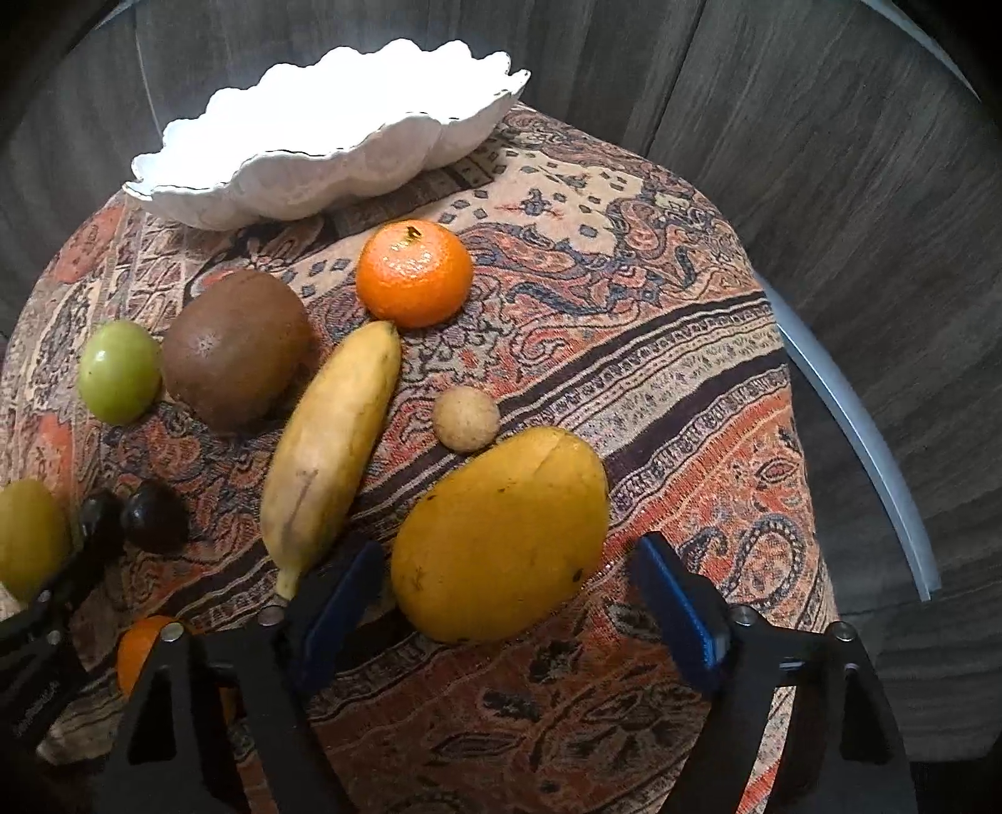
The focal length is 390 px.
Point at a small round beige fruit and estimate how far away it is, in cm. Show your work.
Position in the image: (464, 416)
Edge pixels: (466, 386), (466, 453)
Size in the image = 453 - 386 = 67 px
Physical size ≈ 2.2 cm
Distance from the camera = focal length · physical size / size in the image = 390 · 2.2 / 67 = 12.8 cm
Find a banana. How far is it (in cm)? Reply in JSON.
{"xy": [329, 439], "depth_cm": 10.8}
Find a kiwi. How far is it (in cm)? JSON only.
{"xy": [235, 345], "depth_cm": 9.8}
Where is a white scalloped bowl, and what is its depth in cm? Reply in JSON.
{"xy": [346, 128], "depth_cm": 22.7}
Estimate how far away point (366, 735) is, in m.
0.090
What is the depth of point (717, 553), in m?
0.123
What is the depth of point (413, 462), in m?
0.131
